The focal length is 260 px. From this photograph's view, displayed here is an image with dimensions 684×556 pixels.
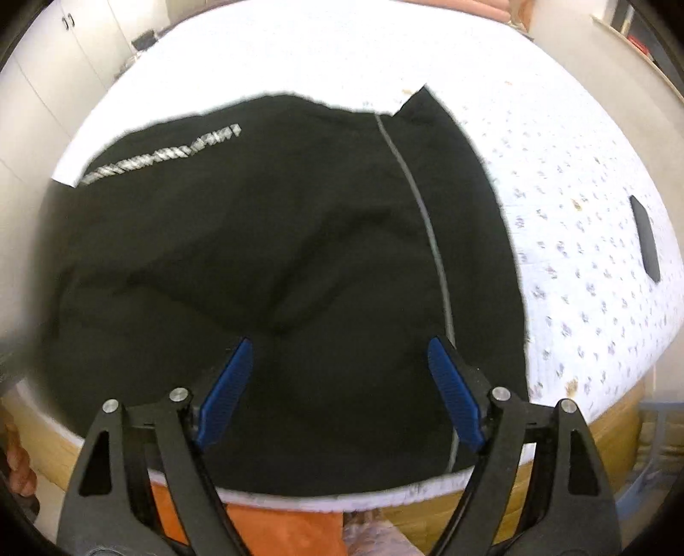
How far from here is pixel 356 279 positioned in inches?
5.16

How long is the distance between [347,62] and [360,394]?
1.230 ft

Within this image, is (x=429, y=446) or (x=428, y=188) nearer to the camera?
(x=429, y=446)

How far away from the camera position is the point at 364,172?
0.490ft

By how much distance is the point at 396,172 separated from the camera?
152 millimetres

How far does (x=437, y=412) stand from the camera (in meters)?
0.113

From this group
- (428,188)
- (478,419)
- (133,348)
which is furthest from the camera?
(428,188)

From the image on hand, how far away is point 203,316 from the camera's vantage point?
11.9 centimetres

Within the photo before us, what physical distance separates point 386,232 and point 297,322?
0.067m

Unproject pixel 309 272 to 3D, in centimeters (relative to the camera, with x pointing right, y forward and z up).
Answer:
(-1.4, 12.9, 0.1)

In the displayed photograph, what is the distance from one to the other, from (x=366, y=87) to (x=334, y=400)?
0.966 feet

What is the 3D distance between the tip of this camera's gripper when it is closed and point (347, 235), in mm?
58

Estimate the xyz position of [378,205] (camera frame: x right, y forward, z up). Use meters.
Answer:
(0.023, 0.140, 0.039)

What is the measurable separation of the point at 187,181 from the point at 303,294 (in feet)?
0.331

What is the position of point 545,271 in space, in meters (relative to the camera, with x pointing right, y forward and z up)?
(0.152, 0.145, 0.003)

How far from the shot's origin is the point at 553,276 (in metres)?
0.144

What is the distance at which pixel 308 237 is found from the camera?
13.1cm

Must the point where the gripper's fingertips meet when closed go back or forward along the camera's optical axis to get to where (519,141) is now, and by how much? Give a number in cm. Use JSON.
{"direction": "forward", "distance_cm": 6.5}

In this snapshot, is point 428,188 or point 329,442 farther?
point 428,188

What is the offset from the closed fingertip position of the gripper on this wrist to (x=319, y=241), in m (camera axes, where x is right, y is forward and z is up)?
(-0.011, 0.004, 0.054)

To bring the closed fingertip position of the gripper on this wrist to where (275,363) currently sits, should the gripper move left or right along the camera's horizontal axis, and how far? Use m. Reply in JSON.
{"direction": "left", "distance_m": 0.031}

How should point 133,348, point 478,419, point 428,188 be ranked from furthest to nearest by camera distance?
1. point 428,188
2. point 133,348
3. point 478,419

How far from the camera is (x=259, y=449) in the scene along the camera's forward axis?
0.102 meters

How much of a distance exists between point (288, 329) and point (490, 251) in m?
0.124

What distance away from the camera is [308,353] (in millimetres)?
119

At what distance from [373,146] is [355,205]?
0.187ft

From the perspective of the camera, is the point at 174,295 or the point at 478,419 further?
the point at 174,295
